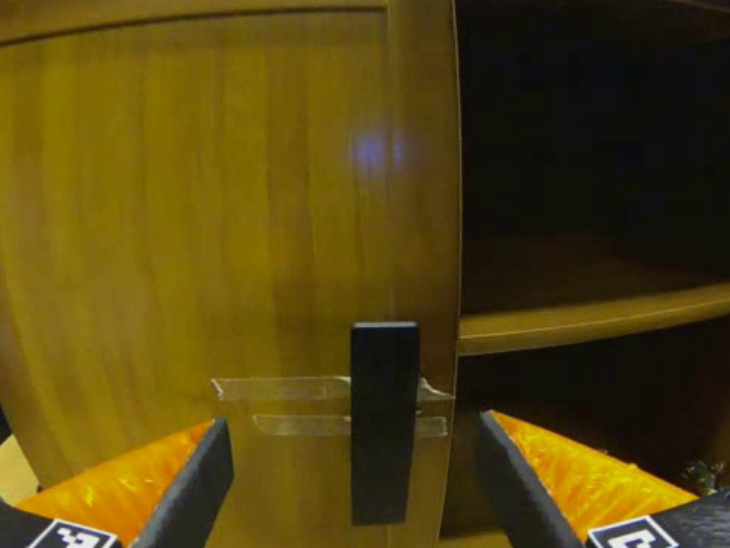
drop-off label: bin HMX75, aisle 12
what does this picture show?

a gripper with orange and black fingers is in front of a wooden cabinet door that has a black bar taped to it, with dark open shelves on the right.

How big is the depth gap between point (x=559, y=167) and point (x=682, y=36), in m?

Depth-wise, point (x=559, y=167) exceeds point (x=682, y=36) by 0.204 meters.

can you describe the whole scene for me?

a wooden cabinet door fills the left and middle of the view, with a black rectangular bar and strips of clear tape on it. to the right are open shelves that are mostly in shadow. two gripper fingers with orange parts and black and white markers reach in from the bottom corners.

Farther one, point (x=294, y=108) or point (x=408, y=258)?

Measured from the camera, the farther of point (x=294, y=108) and point (x=408, y=258) is point (x=408, y=258).

How far is point (x=108, y=270) from where the picture was taken, in m?

Point (x=108, y=270) lies at roughly 0.219 meters from the camera.

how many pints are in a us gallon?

there are 8 pints in a us gallon.

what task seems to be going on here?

it looks like the gripper is about to grab the black bar on the cabinet door, maybe to move the door.

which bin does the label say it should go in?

bin HMX75

Quick one: depth of the door handle at (x=381, y=419), in m?

The range from the camera to the door handle at (x=381, y=419) is 0.219 meters.

